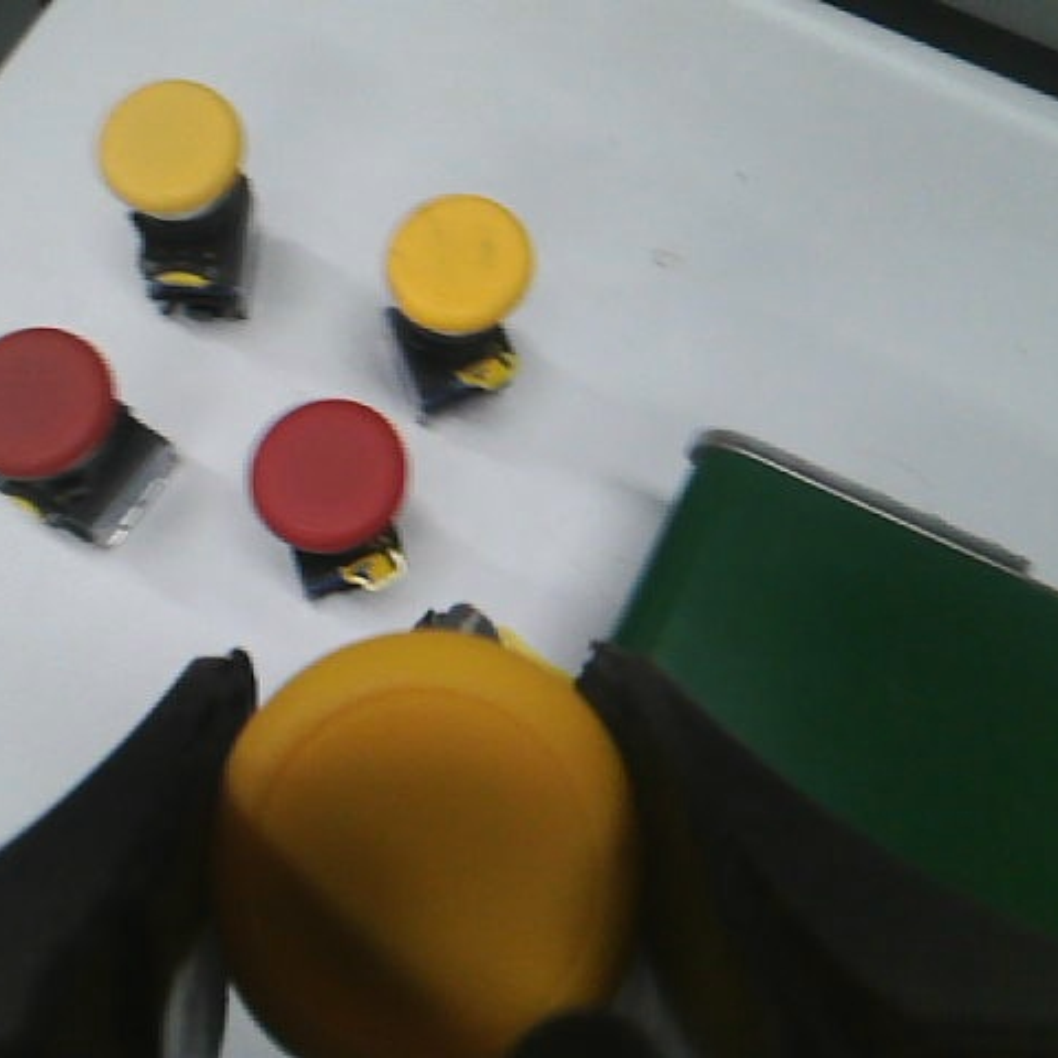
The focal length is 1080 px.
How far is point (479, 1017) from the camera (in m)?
0.090
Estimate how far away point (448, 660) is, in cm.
10.1
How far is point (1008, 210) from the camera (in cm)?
36.1
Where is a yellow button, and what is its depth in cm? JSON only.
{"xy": [173, 137], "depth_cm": 27.8}
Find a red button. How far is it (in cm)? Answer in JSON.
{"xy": [36, 397], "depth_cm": 25.7}
